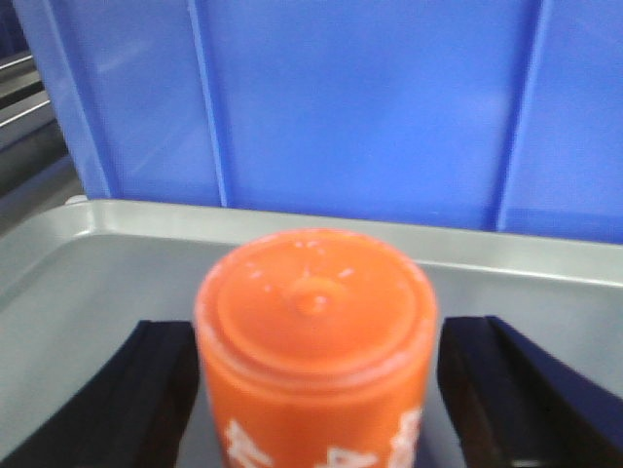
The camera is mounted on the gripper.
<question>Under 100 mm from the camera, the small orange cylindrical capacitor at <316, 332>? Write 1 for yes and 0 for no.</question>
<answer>1</answer>
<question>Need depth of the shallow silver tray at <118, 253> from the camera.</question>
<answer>250 mm</answer>
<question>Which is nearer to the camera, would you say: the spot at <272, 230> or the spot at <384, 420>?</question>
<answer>The spot at <384, 420></answer>
